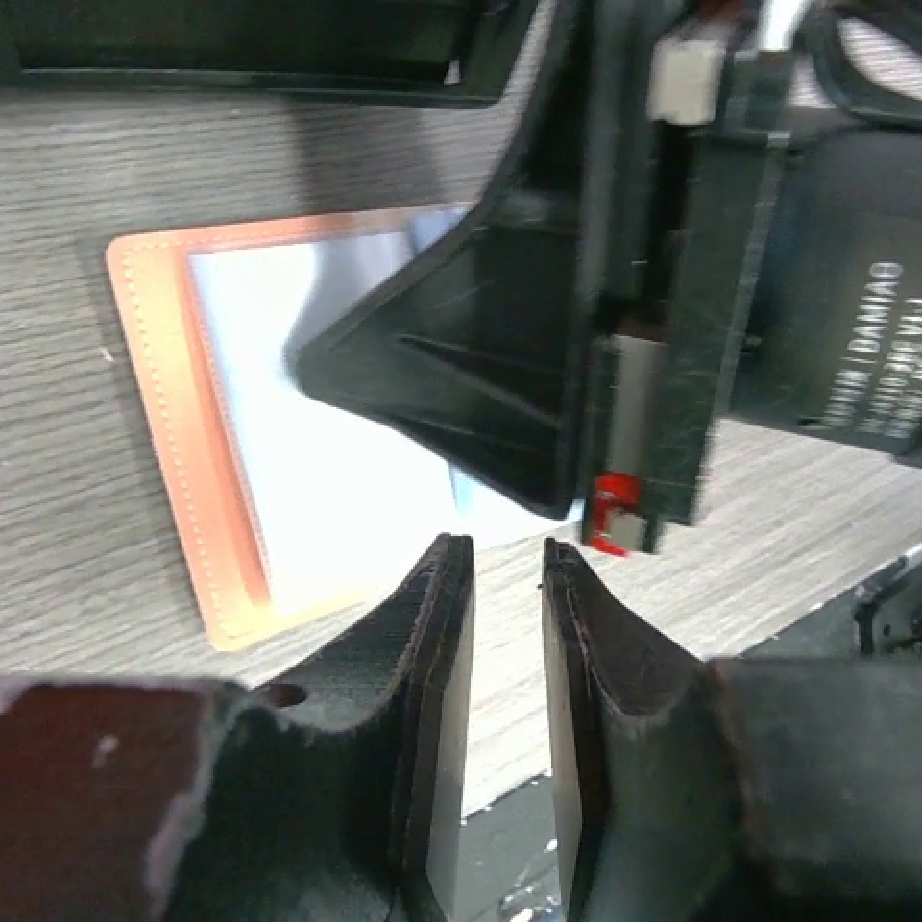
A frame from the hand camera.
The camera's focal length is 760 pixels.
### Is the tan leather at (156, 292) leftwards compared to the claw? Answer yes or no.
Yes

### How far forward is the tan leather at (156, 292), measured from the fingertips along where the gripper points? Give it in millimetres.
Approx. 67 millimetres

